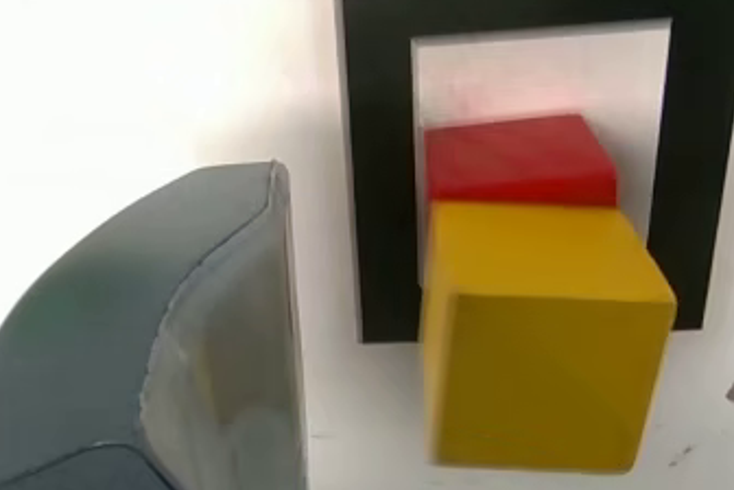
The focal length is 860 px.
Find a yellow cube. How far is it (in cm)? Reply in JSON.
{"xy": [549, 298], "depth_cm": 15.2}
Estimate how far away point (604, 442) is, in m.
0.17
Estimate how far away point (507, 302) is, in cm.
15.3
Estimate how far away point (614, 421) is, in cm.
16.4
